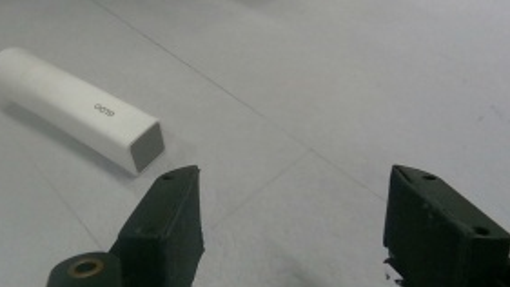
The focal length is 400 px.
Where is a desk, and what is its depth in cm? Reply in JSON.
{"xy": [465, 66], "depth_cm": 21.7}
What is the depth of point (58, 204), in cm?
15.6
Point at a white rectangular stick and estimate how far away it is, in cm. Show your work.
Pixel: (73, 108)
Edge pixels: (63, 130), (88, 84)
Size in pixels = √((88 - 63)² + (130 - 84)²) = 52 px
Real size ≈ 2.3 cm
Distance = focal length × real size / size in pixels = 400 × 2.3 / 52 = 17.7 cm
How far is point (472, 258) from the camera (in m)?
0.070
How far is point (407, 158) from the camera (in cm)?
17.4
